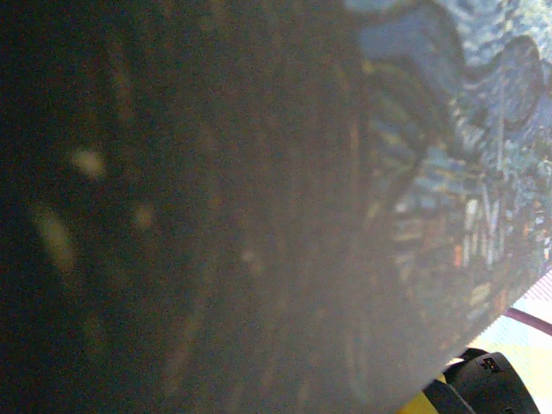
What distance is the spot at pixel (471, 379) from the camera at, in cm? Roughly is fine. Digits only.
22
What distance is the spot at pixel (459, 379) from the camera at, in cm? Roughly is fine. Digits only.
22
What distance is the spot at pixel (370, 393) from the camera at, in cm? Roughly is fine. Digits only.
5
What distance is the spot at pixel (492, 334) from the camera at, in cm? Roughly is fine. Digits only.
59
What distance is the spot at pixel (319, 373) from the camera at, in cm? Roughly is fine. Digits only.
4
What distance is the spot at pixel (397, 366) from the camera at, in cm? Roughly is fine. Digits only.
5
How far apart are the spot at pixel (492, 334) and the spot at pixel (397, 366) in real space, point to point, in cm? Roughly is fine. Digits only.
69
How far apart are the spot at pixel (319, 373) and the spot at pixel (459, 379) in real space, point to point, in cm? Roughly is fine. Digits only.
23
